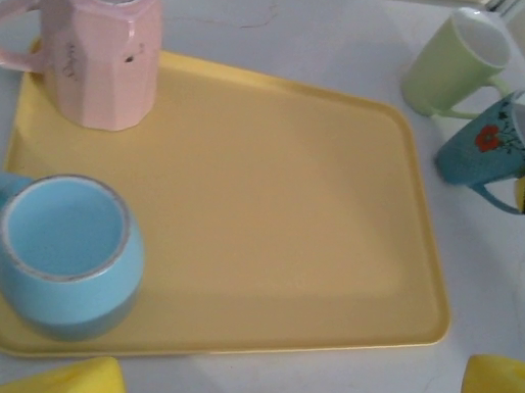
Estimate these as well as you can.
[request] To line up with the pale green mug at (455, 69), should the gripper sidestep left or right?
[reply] Right.
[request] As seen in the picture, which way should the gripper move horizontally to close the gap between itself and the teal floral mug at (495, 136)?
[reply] Right.
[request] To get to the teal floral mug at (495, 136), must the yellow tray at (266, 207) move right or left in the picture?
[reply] Right.
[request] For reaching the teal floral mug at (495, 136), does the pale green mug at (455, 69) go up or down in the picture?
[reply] Down.
